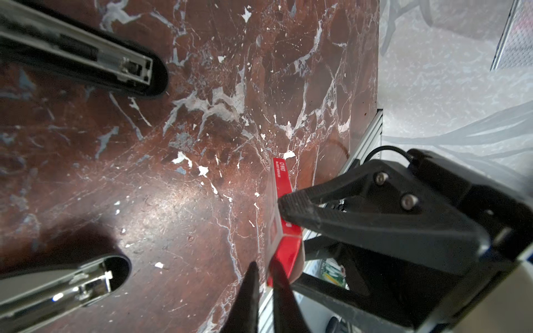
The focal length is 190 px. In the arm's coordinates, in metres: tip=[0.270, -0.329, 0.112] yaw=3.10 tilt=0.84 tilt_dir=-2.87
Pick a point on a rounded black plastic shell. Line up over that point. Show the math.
Rounded black plastic shell: pixel (86, 55)
Going straight down, the gripper lands at: (177, 208)
Gap right in the picture ≈ -0.044 m
Gap up in the picture ≈ 0.098 m
Picture right, in the arm's axes = (cos(yaw), sin(yaw)) = (cos(3.10), sin(3.10)) = (-0.999, 0.042)
Picture up, in the arm's axes = (-sin(yaw), cos(yaw)) = (-0.042, -0.999)
Move = gap right × picture right + gap up × picture up = -0.044 × (-0.999, 0.042) + 0.098 × (-0.042, -0.999) = (0.040, -0.100) m
New position = tip + move = (0.270, -0.329) + (0.040, -0.100) = (0.310, -0.429) m
Length of the move = √(0.040² + (-0.100)²) = 0.108 m
Lined up before the move (within 0.02 m)? 0.108 ≥ 0.02, so no
